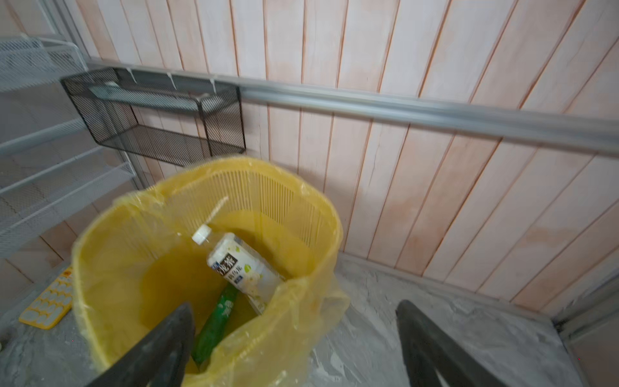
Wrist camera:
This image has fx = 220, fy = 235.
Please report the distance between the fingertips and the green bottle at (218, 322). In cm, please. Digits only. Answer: 32.9
